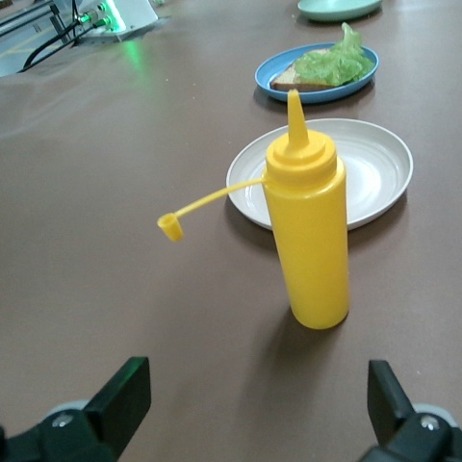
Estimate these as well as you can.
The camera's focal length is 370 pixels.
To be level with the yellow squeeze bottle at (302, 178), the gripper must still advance 0.038 meters.
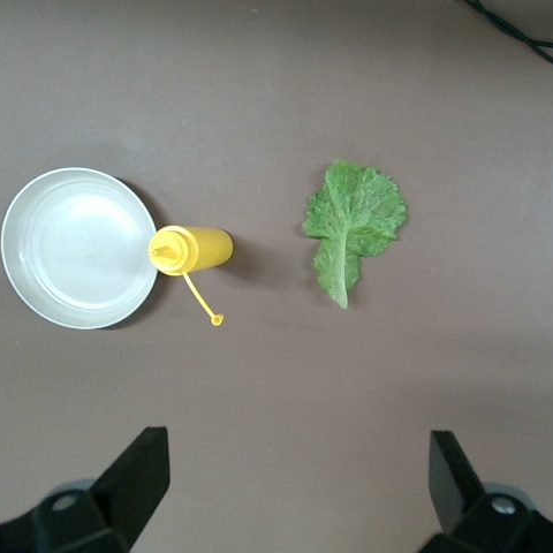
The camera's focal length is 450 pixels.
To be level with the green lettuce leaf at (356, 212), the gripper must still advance 0.384 meters.
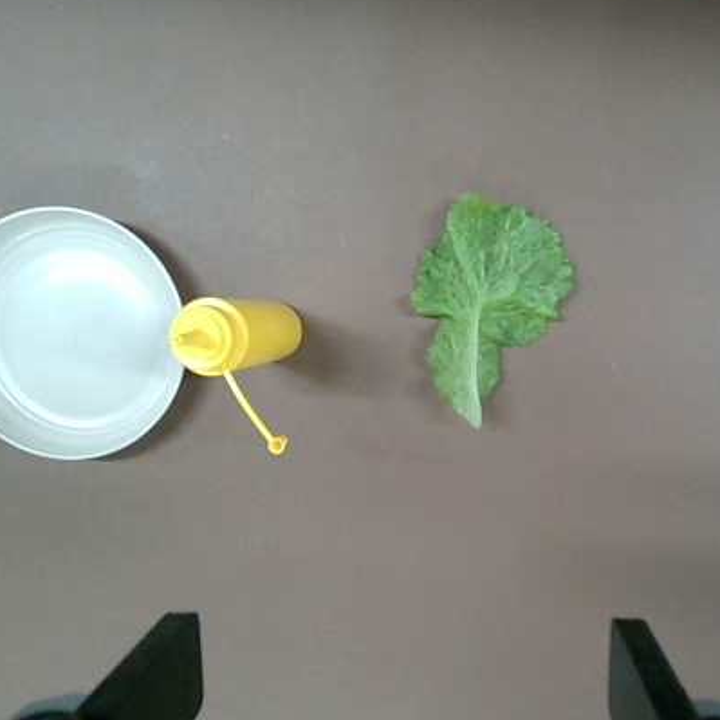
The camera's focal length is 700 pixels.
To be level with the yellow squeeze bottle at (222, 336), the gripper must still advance 0.259 meters.
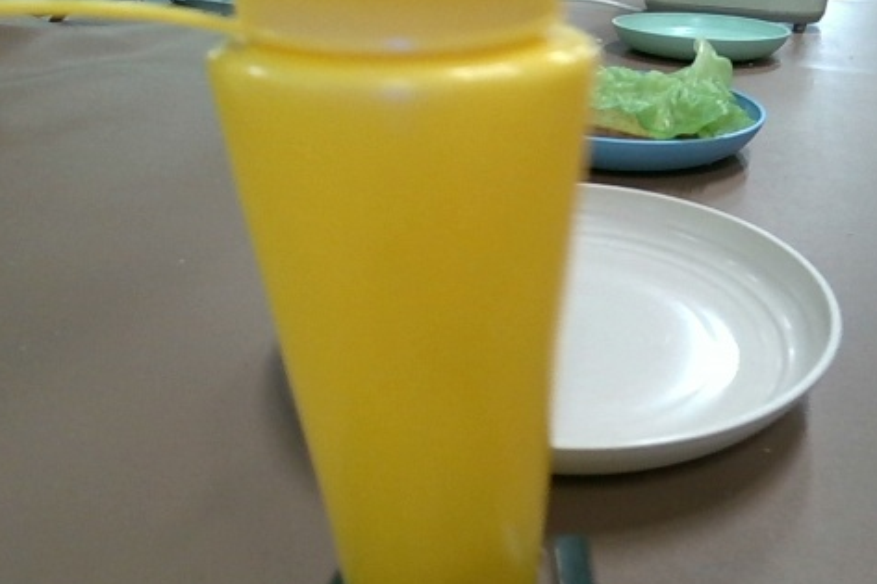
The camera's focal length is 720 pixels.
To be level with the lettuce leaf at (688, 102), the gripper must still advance 0.303 meters.
